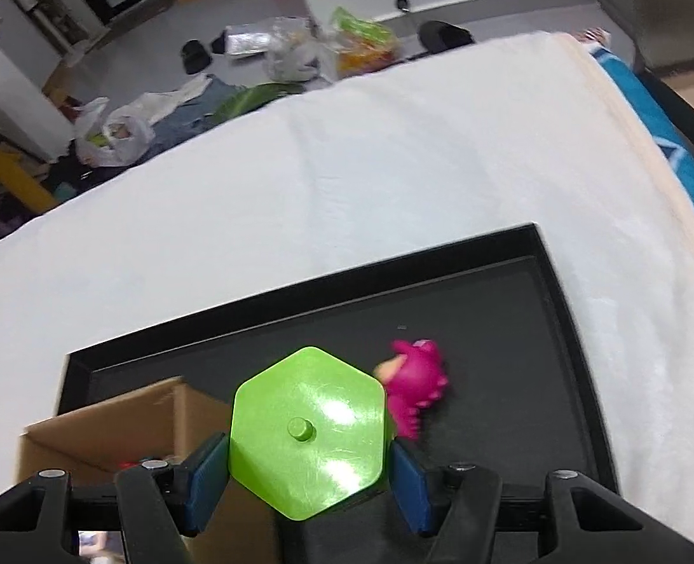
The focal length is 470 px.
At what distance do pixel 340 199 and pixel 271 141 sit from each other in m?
0.13

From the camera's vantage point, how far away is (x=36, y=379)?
440 millimetres

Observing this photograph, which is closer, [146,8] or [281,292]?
[281,292]

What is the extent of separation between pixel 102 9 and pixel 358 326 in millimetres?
3353

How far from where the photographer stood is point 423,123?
435 mm

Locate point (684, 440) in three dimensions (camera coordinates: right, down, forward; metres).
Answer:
(0.210, 0.089, 0.226)

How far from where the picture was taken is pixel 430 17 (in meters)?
1.29

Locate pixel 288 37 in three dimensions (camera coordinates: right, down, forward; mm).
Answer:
(-167, -759, 1327)

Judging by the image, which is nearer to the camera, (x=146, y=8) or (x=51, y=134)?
(x=51, y=134)

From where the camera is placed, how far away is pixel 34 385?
438 mm

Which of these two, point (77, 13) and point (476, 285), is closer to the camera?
point (476, 285)

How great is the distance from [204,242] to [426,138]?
234 millimetres

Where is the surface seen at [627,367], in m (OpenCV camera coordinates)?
(0.182, 0.050, 0.265)

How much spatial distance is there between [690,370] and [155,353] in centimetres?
42.0

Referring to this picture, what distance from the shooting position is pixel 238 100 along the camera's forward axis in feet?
4.64

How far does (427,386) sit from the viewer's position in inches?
10.90

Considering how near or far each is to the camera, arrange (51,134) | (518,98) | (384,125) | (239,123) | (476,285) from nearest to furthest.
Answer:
(476,285), (518,98), (384,125), (239,123), (51,134)

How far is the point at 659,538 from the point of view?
0.183 feet

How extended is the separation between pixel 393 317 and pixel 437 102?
0.23m

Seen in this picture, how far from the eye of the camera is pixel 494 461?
264 millimetres

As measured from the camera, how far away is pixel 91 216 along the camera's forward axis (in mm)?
558

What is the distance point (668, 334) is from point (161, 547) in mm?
316

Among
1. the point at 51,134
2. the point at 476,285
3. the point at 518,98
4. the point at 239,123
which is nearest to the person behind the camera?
the point at 476,285
